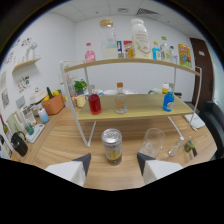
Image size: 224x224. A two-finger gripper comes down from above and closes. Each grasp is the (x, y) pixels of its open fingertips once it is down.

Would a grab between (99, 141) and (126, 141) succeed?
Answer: Yes

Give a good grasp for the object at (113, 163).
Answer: [[99, 143], [125, 140]]

